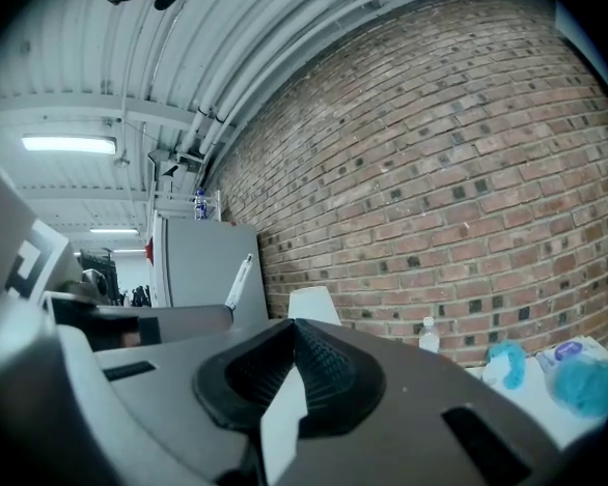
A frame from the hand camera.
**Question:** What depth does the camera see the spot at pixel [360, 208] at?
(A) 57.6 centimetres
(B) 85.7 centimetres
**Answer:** (A)

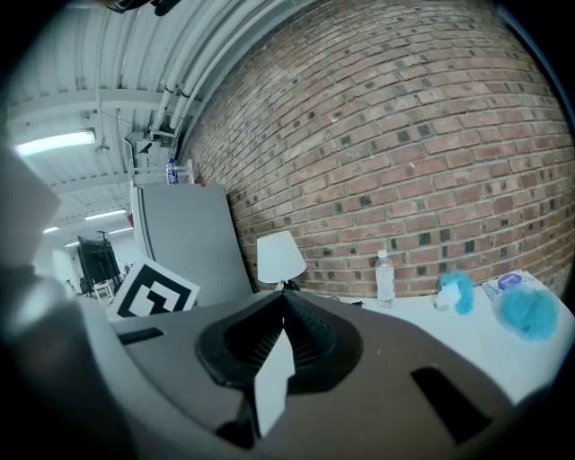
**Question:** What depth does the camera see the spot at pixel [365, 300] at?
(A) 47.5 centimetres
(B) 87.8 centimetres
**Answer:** (A)

